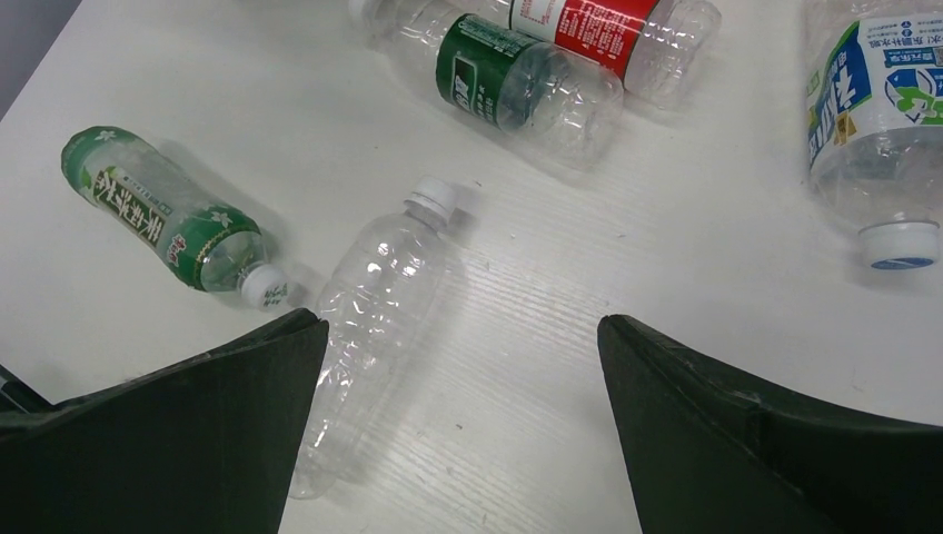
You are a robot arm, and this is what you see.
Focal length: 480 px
the green-label bottle at (201, 234)_width: 5.4 centimetres
camera range to the green-label bottle at (201, 234): 32.1 centimetres
